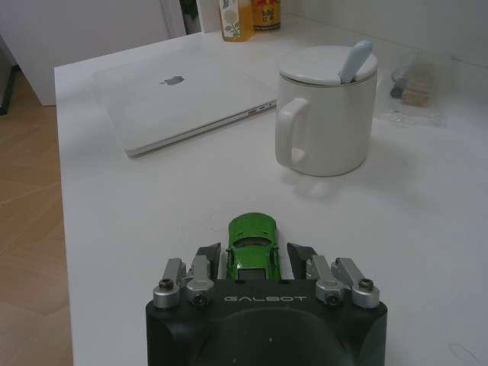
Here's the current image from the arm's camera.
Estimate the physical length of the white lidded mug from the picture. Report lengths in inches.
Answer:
The true length of the white lidded mug, not its pixel size, is 4.6 inches.
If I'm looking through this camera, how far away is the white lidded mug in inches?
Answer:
In this image, the depth of the white lidded mug is roughly 9.2 inches.
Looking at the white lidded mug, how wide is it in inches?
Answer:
From the image, the width of the white lidded mug is estimated at 3.2 inches.
